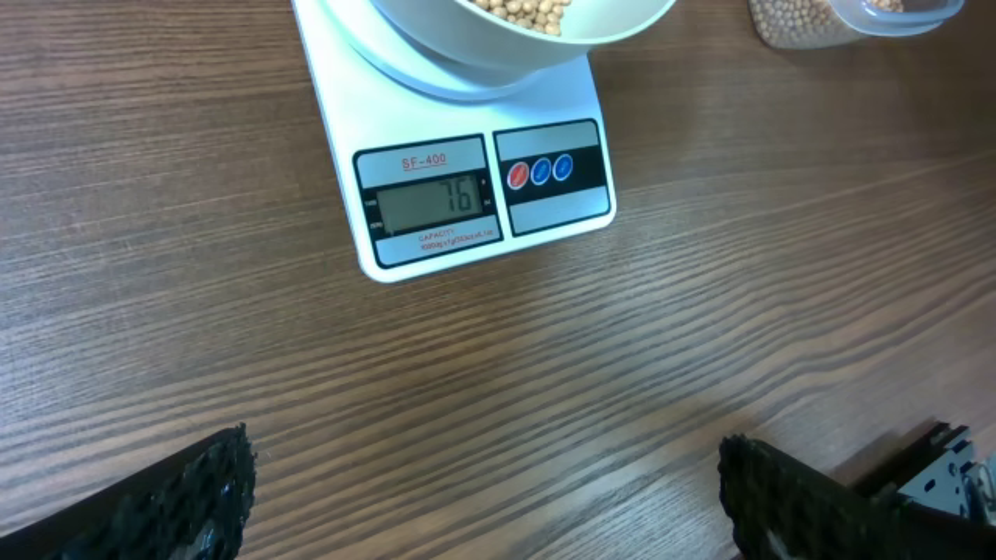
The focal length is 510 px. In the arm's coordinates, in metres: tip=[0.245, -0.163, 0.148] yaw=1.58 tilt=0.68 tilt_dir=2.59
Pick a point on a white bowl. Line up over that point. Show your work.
White bowl: at (447, 24)
Spot straight below the gripper: (363, 383)
Error right in the image ≈ 0.011 m
Error up in the image ≈ 0.137 m
Image right, in the arm's axes = (cos(yaw), sin(yaw)) = (cos(1.58), sin(1.58)) = (-0.009, 1.000)
Image up, in the arm's axes = (-sin(yaw), cos(yaw)) = (-1.000, -0.009)
Move = error right × image right + error up × image up = 0.011 × (-0.009, 1.000) + 0.137 × (-1.000, -0.009) = (-0.137, 0.010) m
New position = tip + move = (0.245, -0.163) + (-0.137, 0.010) = (0.108, -0.153) m
Distance to move = √((-0.137)² + 0.010²) = 0.137 m
Already lined up (within 0.02 m)? 0.137 ≥ 0.02, so no
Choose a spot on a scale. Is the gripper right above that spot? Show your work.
Scale: at (472, 150)
Spot straight below the gripper: (363, 383)
Error right in the image ≈ 0.045 m
Error up in the image ≈ 0.117 m
Image right, in the arm's axes = (cos(yaw), sin(yaw)) = (cos(1.58), sin(1.58)) = (-0.009, 1.000)
Image up, in the arm's axes = (-sin(yaw), cos(yaw)) = (-1.000, -0.009)
Move = error right × image right + error up × image up = 0.045 × (-0.009, 1.000) + 0.117 × (-1.000, -0.009) = (-0.117, 0.044) m
New position = tip + move = (0.245, -0.163) + (-0.117, 0.044) = (0.128, -0.119) m
Distance to move = √((-0.117)² + 0.044²) = 0.125 m
Lined up (within 0.02 m)? 0.125 ≥ 0.02, so no
